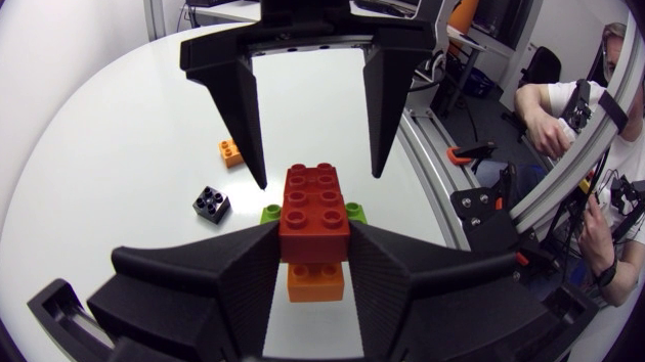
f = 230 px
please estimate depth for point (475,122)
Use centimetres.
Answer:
185.8 centimetres
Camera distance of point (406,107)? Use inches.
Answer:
14.3 inches
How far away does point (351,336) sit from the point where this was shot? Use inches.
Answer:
7.6 inches
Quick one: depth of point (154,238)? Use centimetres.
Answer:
21.4 centimetres
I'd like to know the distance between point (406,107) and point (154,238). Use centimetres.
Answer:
41.9 centimetres
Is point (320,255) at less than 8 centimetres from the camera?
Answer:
No
